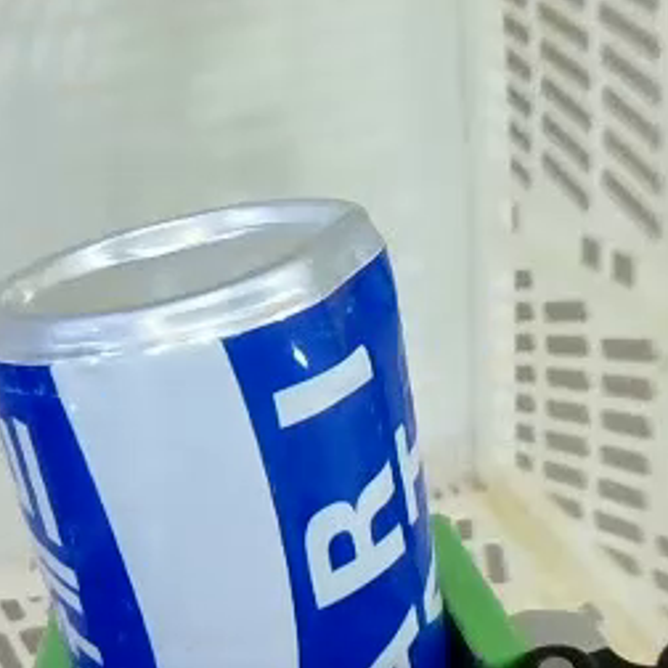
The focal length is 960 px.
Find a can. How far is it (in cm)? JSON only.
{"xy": [194, 377], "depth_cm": 9.4}
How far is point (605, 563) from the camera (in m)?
0.278
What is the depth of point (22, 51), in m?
0.308
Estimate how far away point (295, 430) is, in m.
0.097
